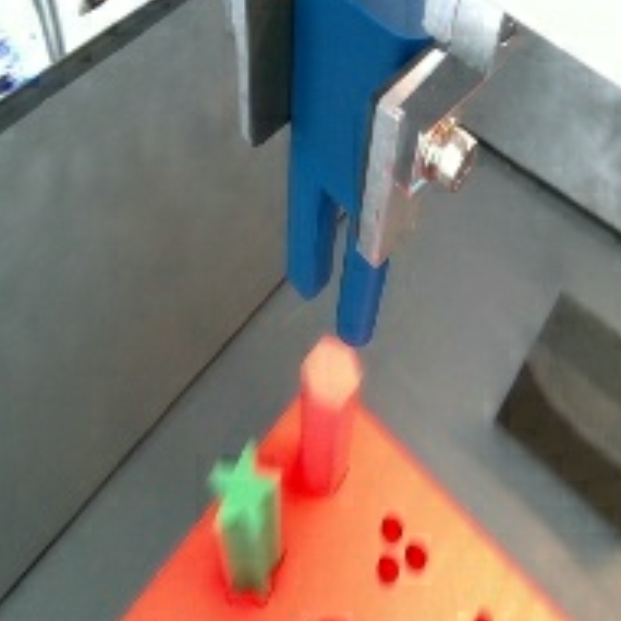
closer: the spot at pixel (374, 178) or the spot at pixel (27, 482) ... The spot at pixel (374, 178).
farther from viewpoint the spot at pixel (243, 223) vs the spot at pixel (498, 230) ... The spot at pixel (498, 230).
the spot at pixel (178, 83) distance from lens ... 42.7 centimeters.
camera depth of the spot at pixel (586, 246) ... 53.6 centimeters.
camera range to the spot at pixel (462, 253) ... 52.8 centimeters.
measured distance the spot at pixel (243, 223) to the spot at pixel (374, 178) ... 36.1 centimeters.
